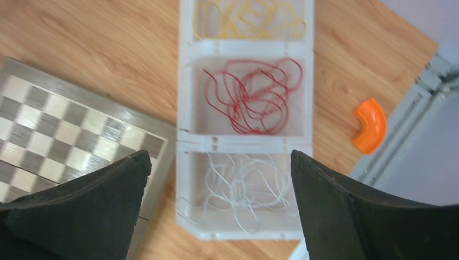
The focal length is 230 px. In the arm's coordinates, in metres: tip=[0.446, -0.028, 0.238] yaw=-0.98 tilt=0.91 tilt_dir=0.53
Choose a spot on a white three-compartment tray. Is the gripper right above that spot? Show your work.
White three-compartment tray: pixel (211, 143)
Going straight down, the gripper lands at: (216, 147)
Gap right in the image: about -0.006 m
Gap up in the image: about 0.005 m
Image right, in the arm's axes = (cos(yaw), sin(yaw)) = (cos(-0.98), sin(-0.98)) = (0.557, -0.830)
Image up, in the arm's axes = (-sin(yaw), cos(yaw)) = (0.830, 0.557)
Move = gap right * image right + gap up * image up = -0.006 * (0.557, -0.830) + 0.005 * (0.830, 0.557) = (0.001, 0.008) m
Goal = tip + move = (0.446, -0.028) + (0.001, 0.008) = (0.447, -0.020) m
Distance to move = sqrt(0.001^2 + 0.008^2) = 0.008 m
Lined up (within 0.02 m)? 0.008 < 0.02, so yes
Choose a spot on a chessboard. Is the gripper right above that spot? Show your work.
Chessboard: pixel (71, 131)
Going straight down, the gripper lands at: (216, 147)
Gap right in the image: about -0.214 m
Gap up in the image: about 0.023 m
Image right, in the arm's axes = (cos(yaw), sin(yaw)) = (cos(-0.98), sin(-0.98)) = (0.557, -0.830)
Image up, in the arm's axes = (-sin(yaw), cos(yaw)) = (0.830, 0.557)
Move = gap right * image right + gap up * image up = -0.214 * (0.557, -0.830) + 0.023 * (0.830, 0.557) = (-0.100, 0.190) m
Goal = tip + move = (0.446, -0.028) + (-0.100, 0.190) = (0.346, 0.162) m
Distance to move = sqrt((-0.100)^2 + 0.190^2) = 0.215 m
Lined up (within 0.02 m)? 0.215 >= 0.02, so no
